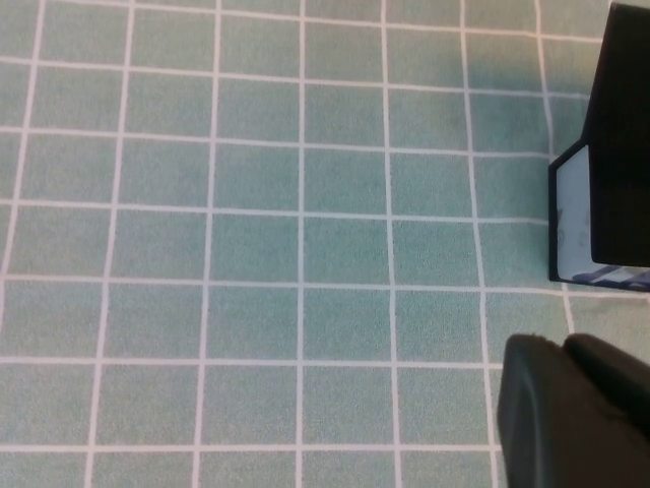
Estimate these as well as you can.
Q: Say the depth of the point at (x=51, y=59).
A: The point at (x=51, y=59) sits 342 millimetres from the camera.
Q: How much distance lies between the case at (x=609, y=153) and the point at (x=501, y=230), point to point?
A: As the crow flies, the case at (x=609, y=153) to the point at (x=501, y=230) is 66 millimetres.
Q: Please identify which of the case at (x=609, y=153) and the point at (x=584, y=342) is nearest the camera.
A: Of the case at (x=609, y=153) and the point at (x=584, y=342), the lower depth value goes to the point at (x=584, y=342).
